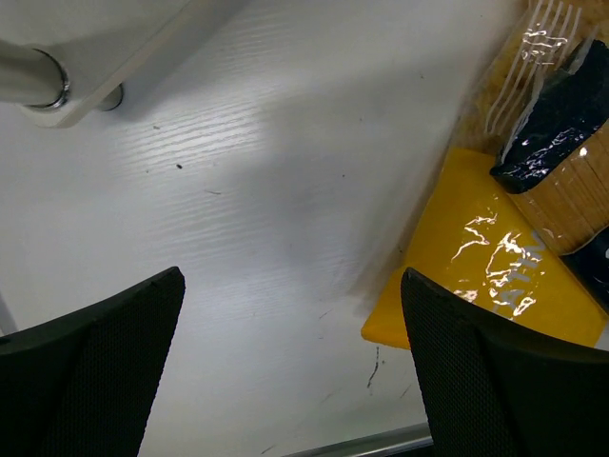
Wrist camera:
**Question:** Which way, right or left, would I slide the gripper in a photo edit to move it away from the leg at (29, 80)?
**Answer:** Right

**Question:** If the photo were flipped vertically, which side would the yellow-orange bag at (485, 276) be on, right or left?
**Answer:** Right

